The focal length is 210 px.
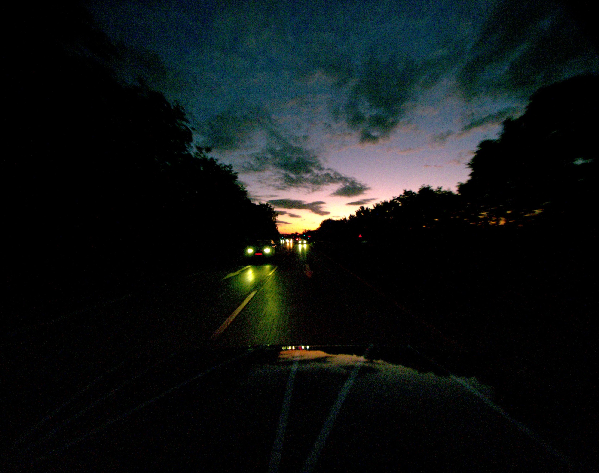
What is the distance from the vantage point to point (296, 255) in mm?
20905

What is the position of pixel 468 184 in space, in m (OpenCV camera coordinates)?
(15.90, -5.14, 19.92)

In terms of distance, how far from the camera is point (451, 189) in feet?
79.0

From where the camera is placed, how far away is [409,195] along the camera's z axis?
112ft

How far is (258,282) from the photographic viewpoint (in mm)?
8354

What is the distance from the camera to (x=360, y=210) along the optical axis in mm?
59686

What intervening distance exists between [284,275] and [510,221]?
2165 cm

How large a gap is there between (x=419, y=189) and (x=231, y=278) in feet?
106

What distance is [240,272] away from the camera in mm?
11122

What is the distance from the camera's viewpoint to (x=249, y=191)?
124ft

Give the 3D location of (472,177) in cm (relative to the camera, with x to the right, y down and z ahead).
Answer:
(1694, -606, 2075)

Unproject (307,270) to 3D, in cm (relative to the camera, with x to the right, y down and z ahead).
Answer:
(35, 167, 1110)

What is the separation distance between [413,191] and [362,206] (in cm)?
2548

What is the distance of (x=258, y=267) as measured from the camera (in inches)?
505

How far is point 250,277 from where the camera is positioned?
9.56 meters

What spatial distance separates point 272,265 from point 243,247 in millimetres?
27954
